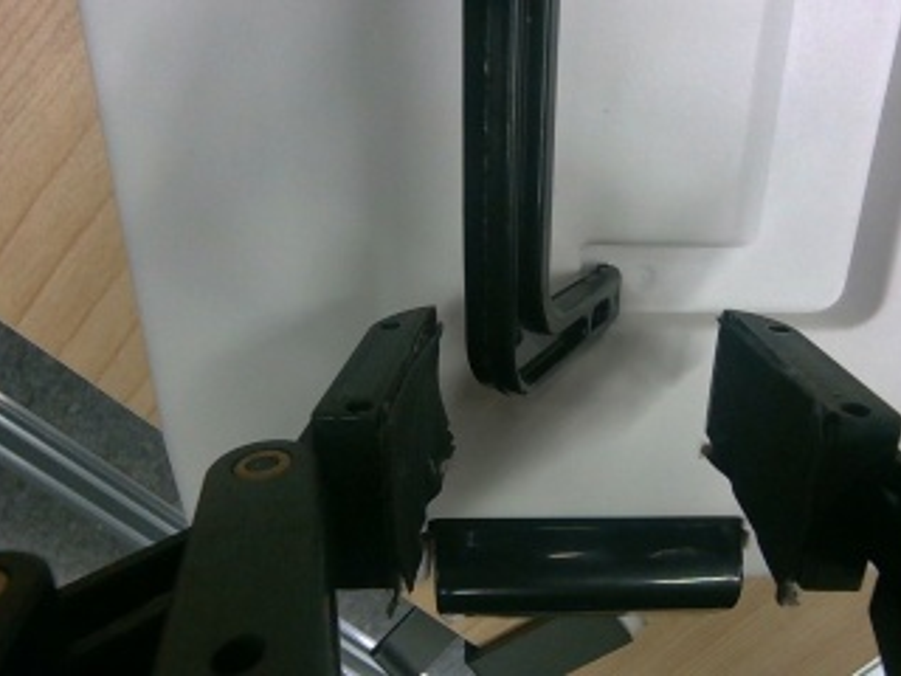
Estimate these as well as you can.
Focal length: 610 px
The longest side of the short black latch clip is approximately 6.8 cm.
The width across the short black latch clip works out to 2.1 cm.
Measured from the camera, the black handle is 6.9 cm away.
